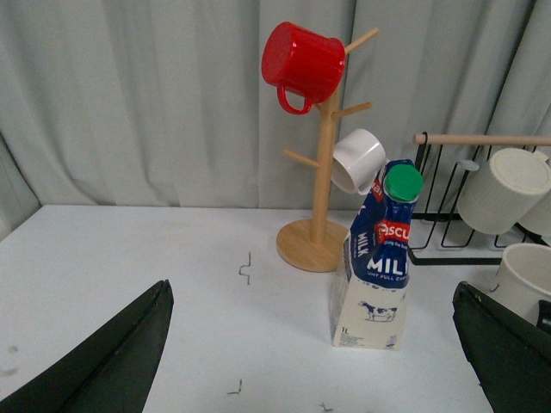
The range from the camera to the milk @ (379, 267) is thirty centimetres.
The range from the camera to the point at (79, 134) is fifty-four centimetres.
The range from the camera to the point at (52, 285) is forty-six centimetres.
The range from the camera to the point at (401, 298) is thirty-two centimetres.
